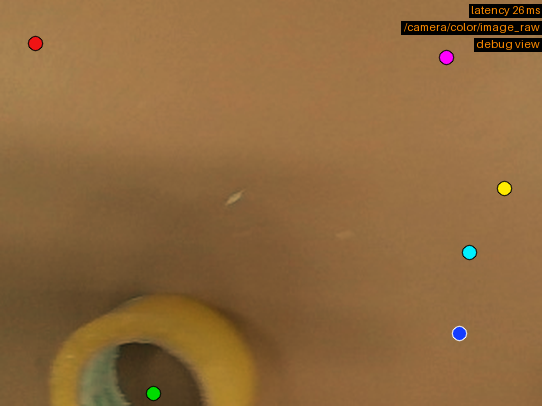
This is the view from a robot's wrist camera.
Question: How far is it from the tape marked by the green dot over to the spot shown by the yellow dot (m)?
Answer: 0.249

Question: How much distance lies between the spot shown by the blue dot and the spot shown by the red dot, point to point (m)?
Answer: 0.303

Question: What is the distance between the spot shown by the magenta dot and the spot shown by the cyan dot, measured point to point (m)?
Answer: 0.113

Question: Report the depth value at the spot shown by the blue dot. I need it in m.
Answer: 0.375

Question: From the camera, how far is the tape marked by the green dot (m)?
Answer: 0.404

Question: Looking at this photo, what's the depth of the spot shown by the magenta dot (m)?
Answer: 0.363

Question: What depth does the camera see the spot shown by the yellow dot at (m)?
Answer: 0.362

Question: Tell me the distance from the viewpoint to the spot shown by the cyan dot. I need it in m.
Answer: 0.370

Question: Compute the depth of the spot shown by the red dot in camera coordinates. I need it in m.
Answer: 0.409

